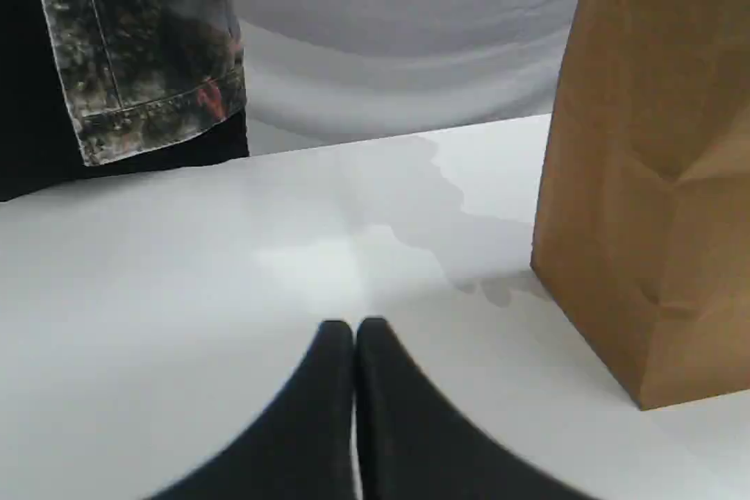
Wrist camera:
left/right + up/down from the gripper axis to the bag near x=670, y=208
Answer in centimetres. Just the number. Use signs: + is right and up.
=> (+14.3, -2.3)
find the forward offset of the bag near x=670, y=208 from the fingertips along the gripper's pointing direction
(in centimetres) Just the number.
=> 15.5
